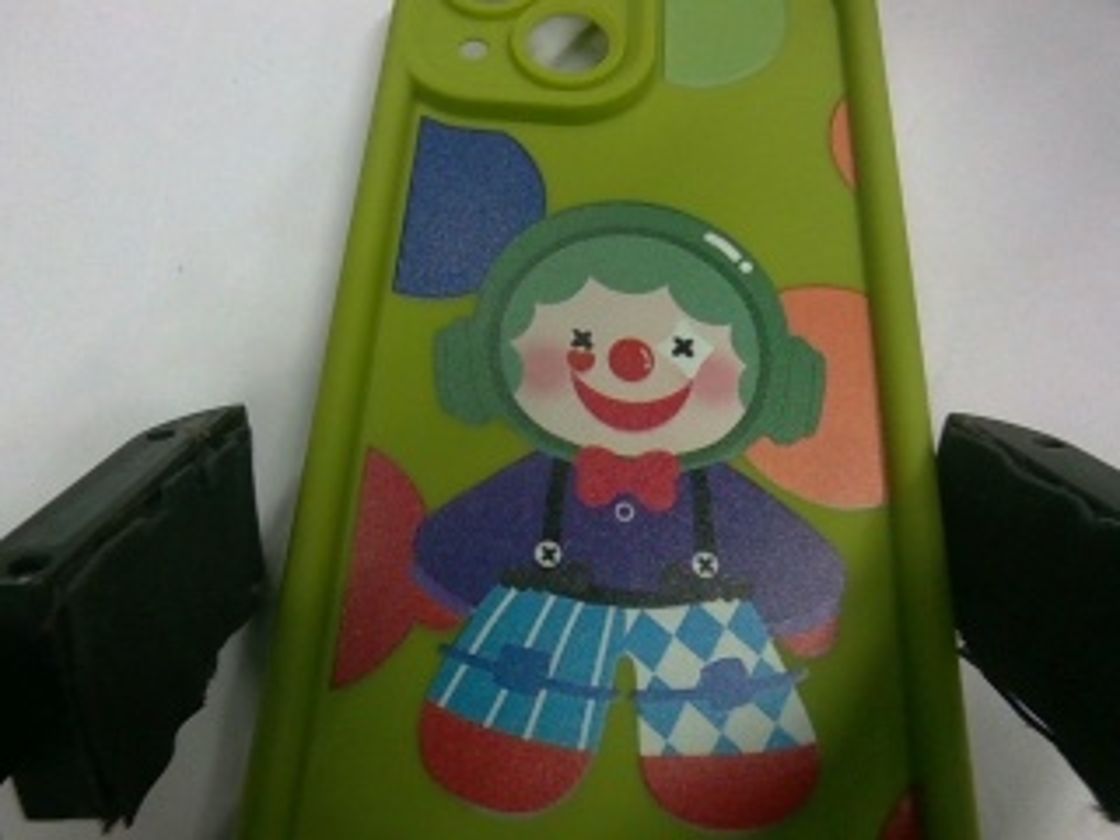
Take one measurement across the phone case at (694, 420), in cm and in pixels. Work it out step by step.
Actual size ≈ 6.8 cm
Endpoints: (316, 420), (925, 420)
Apparent size = 925 - 316 = 609 px
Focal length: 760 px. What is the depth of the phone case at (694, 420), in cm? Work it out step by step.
Depth = focal length · actual size / apparent size = 760 · 6.8 / 609 = 8.5 cm
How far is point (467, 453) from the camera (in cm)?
8.5
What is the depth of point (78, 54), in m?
0.128
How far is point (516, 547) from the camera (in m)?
0.081
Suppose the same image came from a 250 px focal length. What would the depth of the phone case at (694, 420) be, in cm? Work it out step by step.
Depth = focal length · actual size / apparent size = 250 · 6.8 / 609 = 2.8 cm
